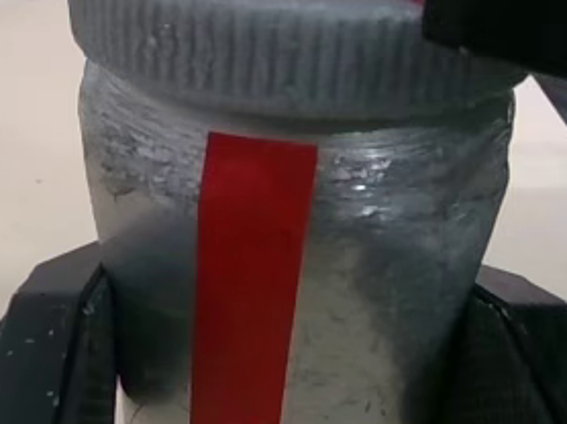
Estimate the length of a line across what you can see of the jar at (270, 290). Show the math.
Real span ≈ 3.6 cm
Endpoints: (116, 304), (480, 271)
Span in the image = √((480 − 116)² + (304 − 271)²) = 365 px
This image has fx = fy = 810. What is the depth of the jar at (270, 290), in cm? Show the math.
Depth = focal length × real span / span in the image = 810 × 3.6 / 365 = 8.0 cm
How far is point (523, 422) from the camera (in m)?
0.068
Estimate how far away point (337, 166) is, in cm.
6.5
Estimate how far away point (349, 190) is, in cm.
6.6
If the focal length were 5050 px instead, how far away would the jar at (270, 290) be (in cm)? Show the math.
Depth = focal length × real span / span in the image = 5050 × 3.6 / 365 = 49.8 cm
